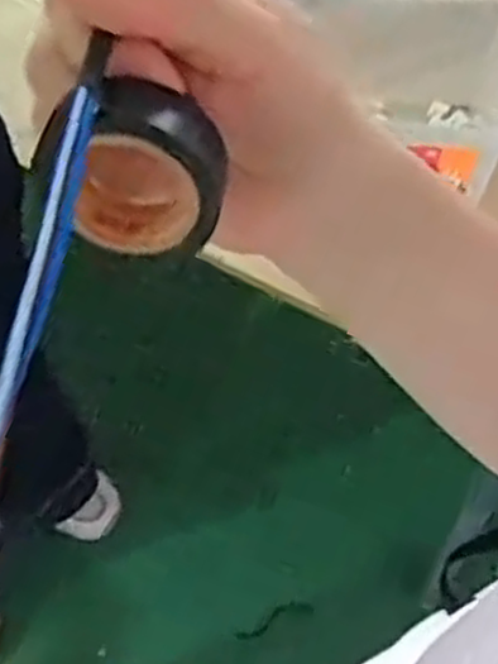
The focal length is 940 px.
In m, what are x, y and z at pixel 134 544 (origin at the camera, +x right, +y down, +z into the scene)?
(-0.149, 0.280, 1.245)

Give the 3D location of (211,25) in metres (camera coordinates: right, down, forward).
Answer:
(-0.009, -0.077, 0.240)

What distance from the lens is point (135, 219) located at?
26.1cm

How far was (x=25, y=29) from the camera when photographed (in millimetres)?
954

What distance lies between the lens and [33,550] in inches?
50.86

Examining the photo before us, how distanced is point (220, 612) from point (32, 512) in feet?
0.914

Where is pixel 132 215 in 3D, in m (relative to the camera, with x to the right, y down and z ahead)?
(-0.032, -0.031, 0.261)

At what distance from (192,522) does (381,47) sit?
0.664 metres

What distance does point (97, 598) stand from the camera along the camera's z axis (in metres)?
1.259

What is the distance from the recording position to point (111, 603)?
1.252 meters

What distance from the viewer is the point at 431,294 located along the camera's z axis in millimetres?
325

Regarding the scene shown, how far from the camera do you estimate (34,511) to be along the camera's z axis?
49.24 inches

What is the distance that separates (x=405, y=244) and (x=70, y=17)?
0.132m

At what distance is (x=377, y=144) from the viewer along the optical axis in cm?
29.3

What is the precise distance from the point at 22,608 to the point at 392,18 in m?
0.900

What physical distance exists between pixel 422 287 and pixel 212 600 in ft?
3.189

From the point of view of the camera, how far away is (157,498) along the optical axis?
1.223 m

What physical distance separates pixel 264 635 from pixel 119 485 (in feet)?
0.907
